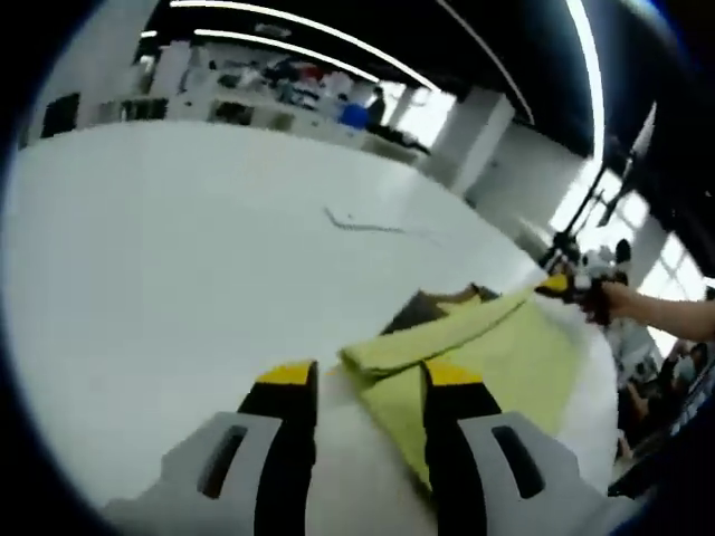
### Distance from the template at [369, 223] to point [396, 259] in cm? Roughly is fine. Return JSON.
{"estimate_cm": 8}

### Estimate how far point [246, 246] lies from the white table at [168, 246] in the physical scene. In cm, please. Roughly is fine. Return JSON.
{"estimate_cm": 8}

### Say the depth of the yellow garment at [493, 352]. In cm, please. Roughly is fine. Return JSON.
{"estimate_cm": 21}

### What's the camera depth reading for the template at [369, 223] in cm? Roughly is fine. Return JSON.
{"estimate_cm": 35}

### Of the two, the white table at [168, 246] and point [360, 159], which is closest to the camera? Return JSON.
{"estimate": "white table at [168, 246]"}

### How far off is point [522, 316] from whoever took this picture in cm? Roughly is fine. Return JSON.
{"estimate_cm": 31}

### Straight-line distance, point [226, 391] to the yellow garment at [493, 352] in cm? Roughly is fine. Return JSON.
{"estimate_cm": 24}

